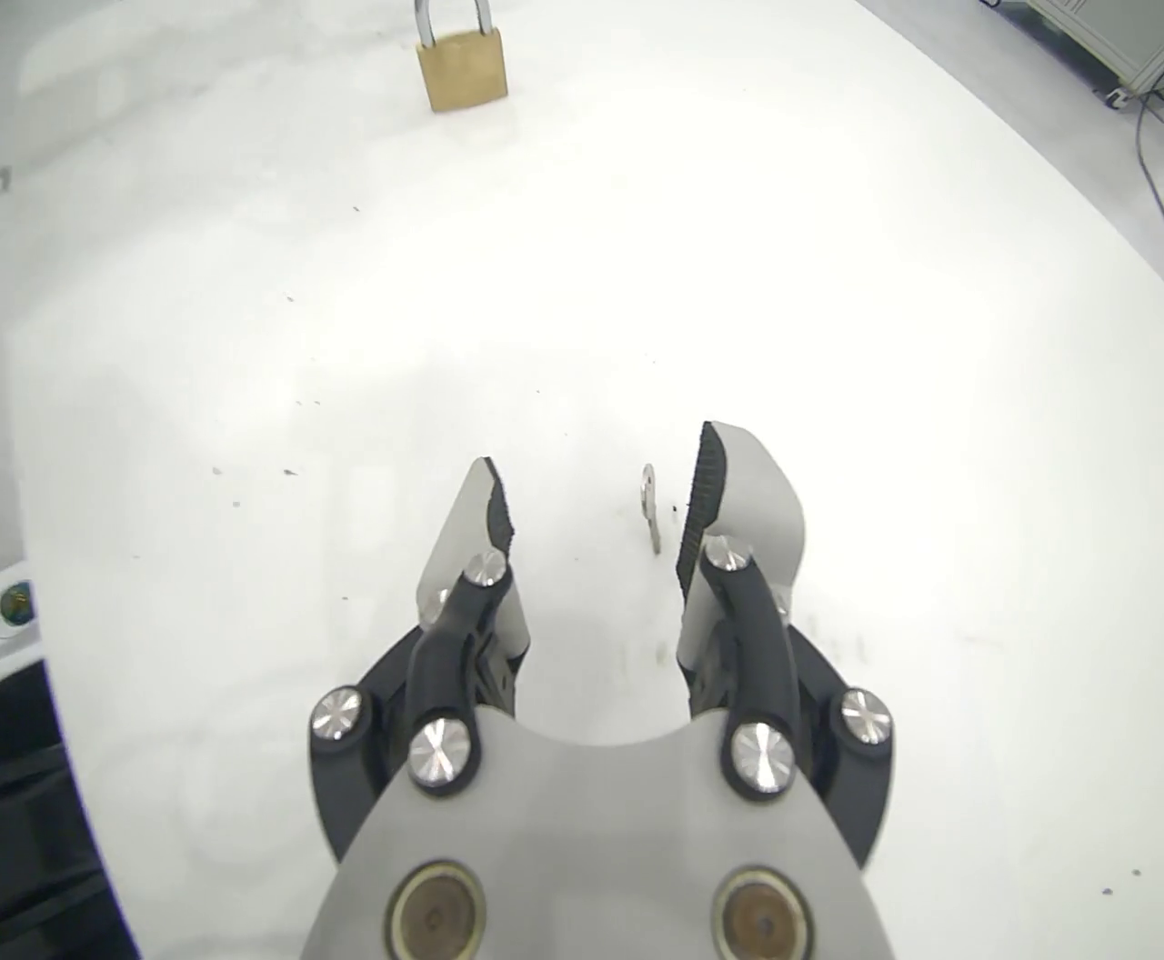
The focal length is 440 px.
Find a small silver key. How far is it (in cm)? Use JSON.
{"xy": [648, 505], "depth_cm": 15.6}
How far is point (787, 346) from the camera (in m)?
0.183
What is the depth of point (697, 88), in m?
0.250
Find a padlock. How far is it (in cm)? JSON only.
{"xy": [462, 66], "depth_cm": 21.8}
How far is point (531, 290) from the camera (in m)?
0.191
